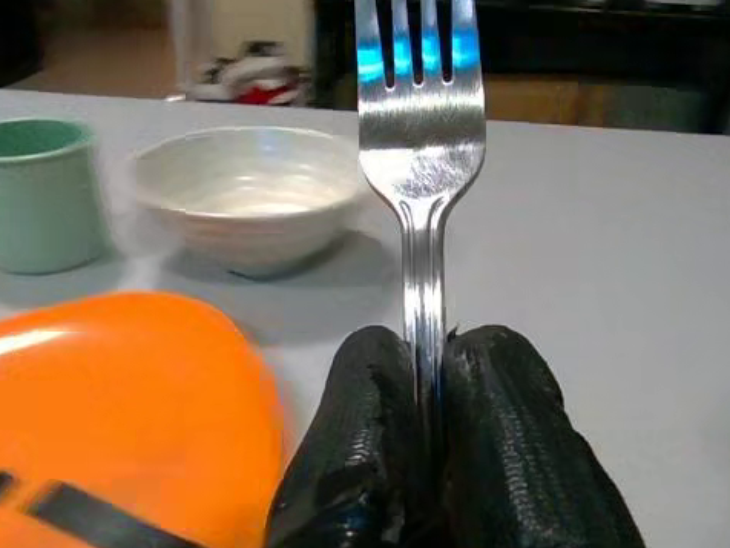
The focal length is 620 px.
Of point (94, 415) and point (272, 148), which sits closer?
point (94, 415)

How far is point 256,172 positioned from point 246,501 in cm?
27.7

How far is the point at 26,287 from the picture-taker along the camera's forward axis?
39.9 centimetres

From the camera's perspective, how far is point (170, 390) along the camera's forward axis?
0.302 m

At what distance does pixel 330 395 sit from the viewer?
76 millimetres

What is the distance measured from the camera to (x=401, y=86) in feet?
0.400

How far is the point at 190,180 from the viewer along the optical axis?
1.493 feet

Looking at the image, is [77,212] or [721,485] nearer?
[721,485]

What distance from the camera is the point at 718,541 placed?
24.7 centimetres

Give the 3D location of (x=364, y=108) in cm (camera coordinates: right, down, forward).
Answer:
(0.0, -3.2, 12.1)

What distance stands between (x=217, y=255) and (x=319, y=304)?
6.9 cm

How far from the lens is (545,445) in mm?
64

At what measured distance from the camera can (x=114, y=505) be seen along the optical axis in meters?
0.248

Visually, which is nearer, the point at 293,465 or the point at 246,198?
the point at 293,465

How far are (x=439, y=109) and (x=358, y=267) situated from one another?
30.8cm

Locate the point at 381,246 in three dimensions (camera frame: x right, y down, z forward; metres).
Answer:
(0.012, -0.020, 0.455)

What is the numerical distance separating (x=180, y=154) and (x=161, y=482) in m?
0.265
